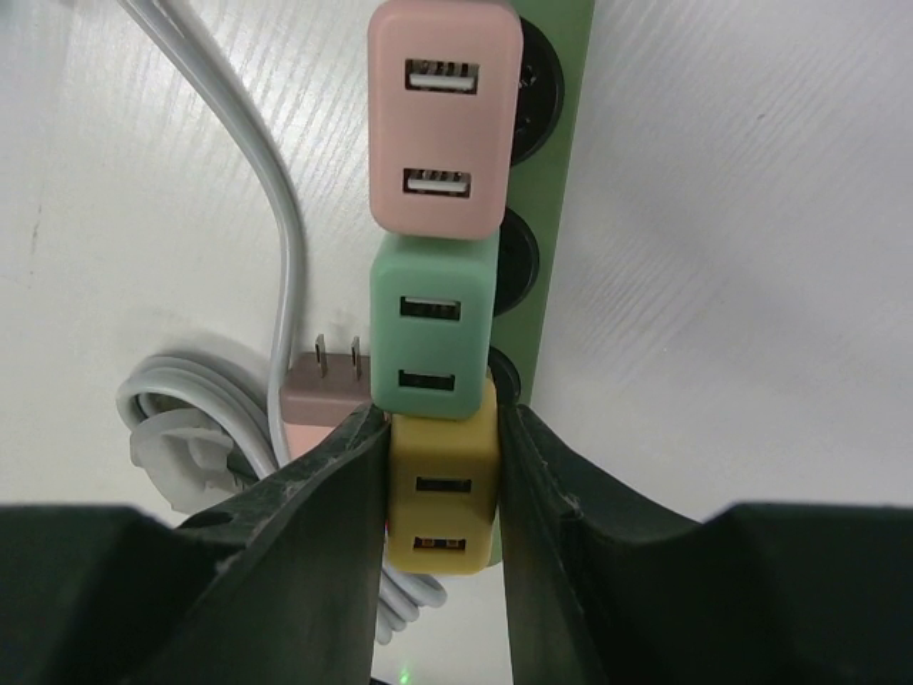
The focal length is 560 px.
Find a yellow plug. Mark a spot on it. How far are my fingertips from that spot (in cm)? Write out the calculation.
Where the fingertips would meet: at (443, 408), depth ≈ 14.9 cm
Yellow plug: at (445, 463), depth ≈ 12.6 cm
Ahead = object depth - fingertip depth = 12.6 - 14.9 = -2.3 cm
Right of the fingertips ≈ 0.1 cm
Down from the fingertips ≈ 0.9 cm
Total distance = √(ahead² + right² + down²) = √((-2.3)² + 0.1² + 0.9²) = 2.5 cm
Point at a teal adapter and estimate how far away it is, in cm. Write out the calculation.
Location: (432, 284)
Edges: (371, 325), (491, 325)
Apparent span = 491 - 371 = 120 px
True span ≈ 2.5 cm
Distance = focal length × true span / apparent span = 560 × 2.5 / 120 = 11.7 cm
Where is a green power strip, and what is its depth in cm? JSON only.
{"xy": [539, 177], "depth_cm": 14.7}
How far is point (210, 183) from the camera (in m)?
0.18
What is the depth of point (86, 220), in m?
0.19
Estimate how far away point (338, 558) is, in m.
0.09
